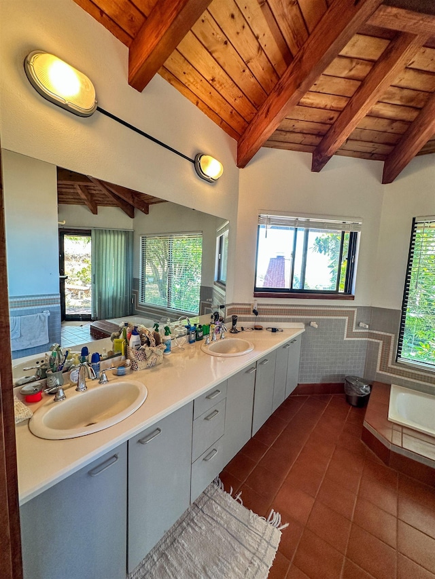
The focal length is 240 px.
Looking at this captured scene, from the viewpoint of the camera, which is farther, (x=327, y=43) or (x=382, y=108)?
(x=382, y=108)

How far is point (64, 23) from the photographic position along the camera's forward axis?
1.02 m

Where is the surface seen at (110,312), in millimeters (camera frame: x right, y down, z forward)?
(-661, 143, 1470)

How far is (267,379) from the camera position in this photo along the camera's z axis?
6.48 feet

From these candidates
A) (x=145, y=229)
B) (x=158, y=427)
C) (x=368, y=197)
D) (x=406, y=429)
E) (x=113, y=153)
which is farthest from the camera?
(x=368, y=197)

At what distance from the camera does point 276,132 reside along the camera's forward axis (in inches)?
90.7

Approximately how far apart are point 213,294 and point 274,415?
1.38m

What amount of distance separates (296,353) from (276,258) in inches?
41.4

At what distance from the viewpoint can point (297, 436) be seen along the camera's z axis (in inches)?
83.4

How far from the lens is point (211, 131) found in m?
2.01

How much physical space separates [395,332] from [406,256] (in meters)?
0.84

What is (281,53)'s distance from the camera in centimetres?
159

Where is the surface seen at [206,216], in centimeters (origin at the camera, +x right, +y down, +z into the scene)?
(-10, -62, 202)

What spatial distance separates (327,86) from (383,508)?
3009 mm

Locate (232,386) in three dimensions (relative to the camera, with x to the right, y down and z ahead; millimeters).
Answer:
(95, 629, 1540)

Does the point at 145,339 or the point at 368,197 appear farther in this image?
the point at 368,197

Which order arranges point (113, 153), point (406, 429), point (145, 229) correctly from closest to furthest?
point (113, 153) < point (145, 229) < point (406, 429)

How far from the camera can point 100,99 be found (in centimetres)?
119

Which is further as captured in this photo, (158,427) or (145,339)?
(145,339)

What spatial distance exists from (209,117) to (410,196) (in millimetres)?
2232

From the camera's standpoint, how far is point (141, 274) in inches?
63.4

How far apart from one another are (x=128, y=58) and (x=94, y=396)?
180 cm

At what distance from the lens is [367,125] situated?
2.24 meters
